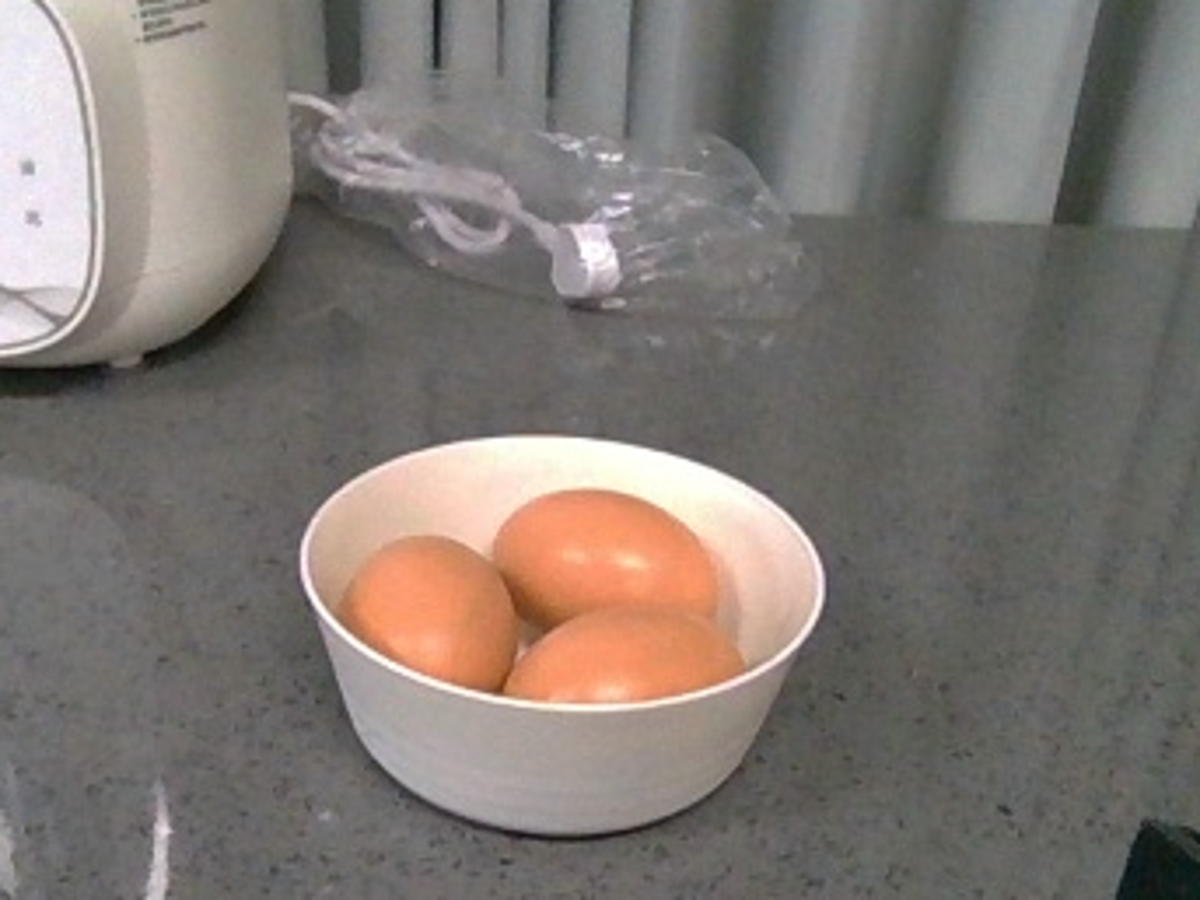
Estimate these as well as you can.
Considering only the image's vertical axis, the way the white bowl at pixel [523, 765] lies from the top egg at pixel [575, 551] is down.
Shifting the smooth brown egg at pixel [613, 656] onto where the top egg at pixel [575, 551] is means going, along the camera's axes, 0.2 cm to the left, 2.2 cm up and 4.8 cm forward.
